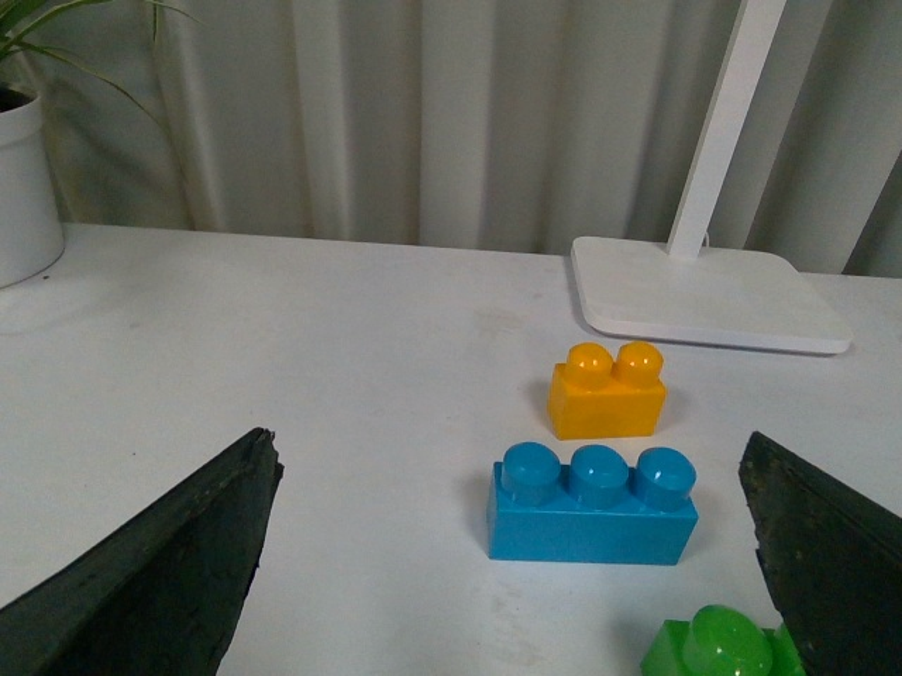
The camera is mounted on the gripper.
**Before the grasp: does the yellow block fit within a 0.04m grip aperture? (yes/no)**
no

**From this vantage point, how far off is the white plant pot? Tell me briefly.**
About 0.47m.

